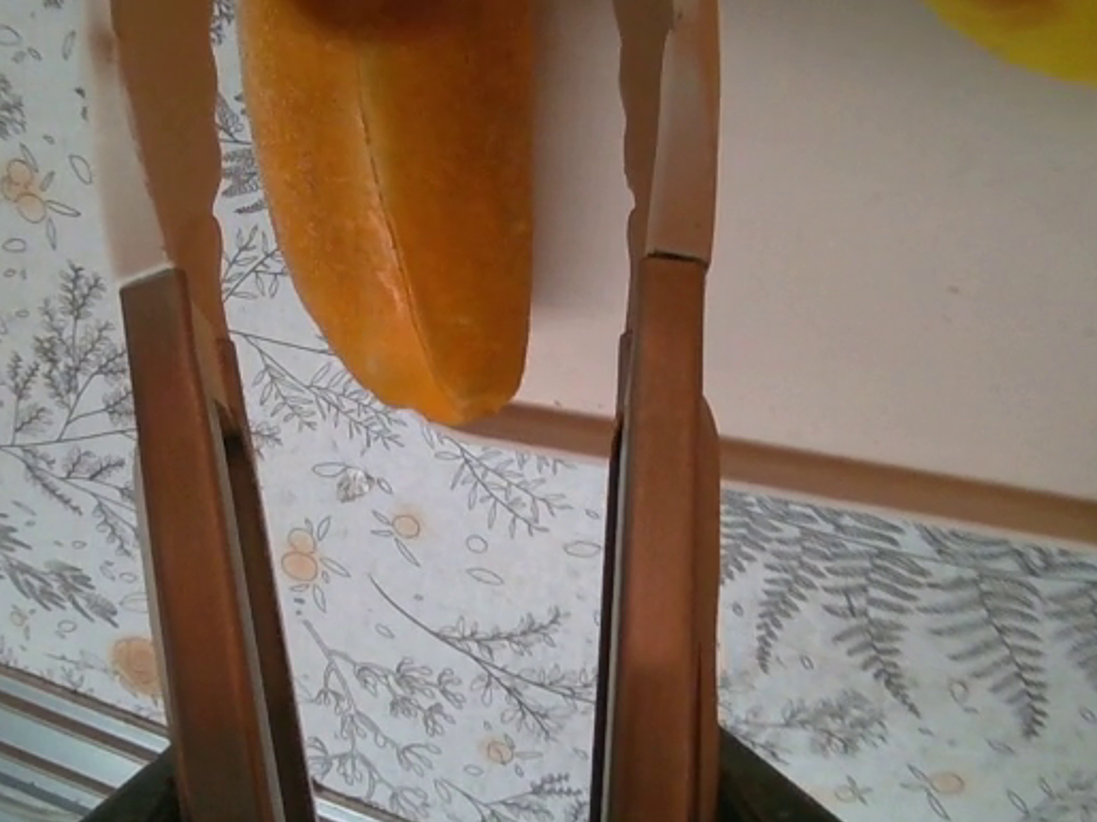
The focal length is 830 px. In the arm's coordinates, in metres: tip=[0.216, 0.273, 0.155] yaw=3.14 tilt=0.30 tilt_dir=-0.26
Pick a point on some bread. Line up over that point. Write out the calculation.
Bread: at (384, 69)
Spot straight below the gripper: (597, 405)
Error right in the image ≈ -0.030 m
Error up in the image ≈ 0.077 m
Image right, in the arm's axes = (cos(yaw), sin(yaw)) = (cos(3.14), sin(3.14)) = (-1.000, 0.002)
Image up, in the arm's axes = (-sin(yaw), cos(yaw)) = (-0.002, -1.000)
Move = error right × image right + error up × image up = -0.030 × (-1.000, 0.002) + 0.077 × (-0.002, -1.000) = (0.030, -0.077) m
New position = tip + move = (0.216, 0.273) + (0.030, -0.077) = (0.246, 0.196) m
Distance to move = √(0.030² + (-0.077)²) = 0.083 m
Lined up to begin with (within 0.02 m)? 0.083 ≥ 0.02, so no
